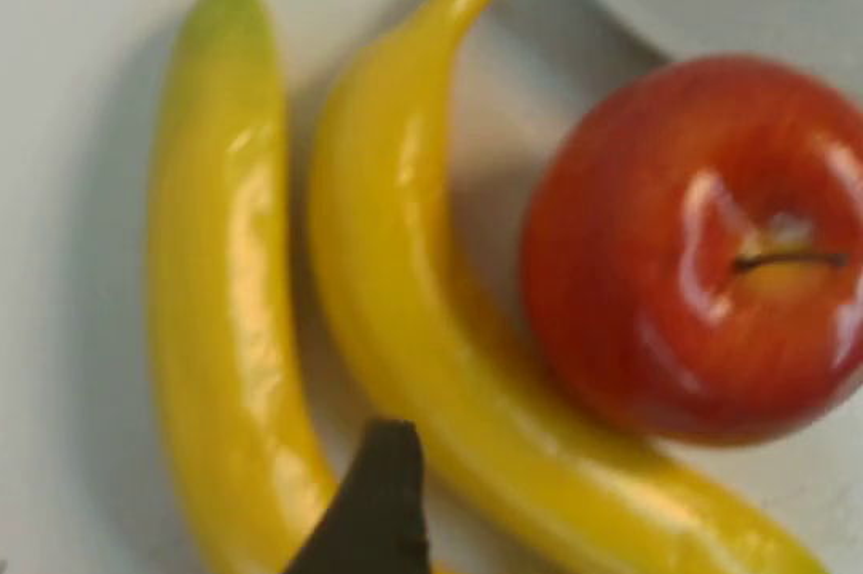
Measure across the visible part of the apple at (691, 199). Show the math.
Actual size ≈ 7.6 cm
Endpoints: (691, 61), (691, 442)
Size in the image = 442 − 61 = 381 px
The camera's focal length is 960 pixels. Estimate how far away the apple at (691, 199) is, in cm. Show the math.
Depth = focal length × actual size / size in the image = 960 × 7.6 / 381 = 19.1 cm
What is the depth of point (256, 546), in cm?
21.6
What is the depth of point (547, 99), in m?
0.26
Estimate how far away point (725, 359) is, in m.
0.18
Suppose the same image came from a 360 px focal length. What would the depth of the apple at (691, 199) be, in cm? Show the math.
Depth = focal length × actual size / size in the image = 360 × 7.6 / 381 = 7.2 cm
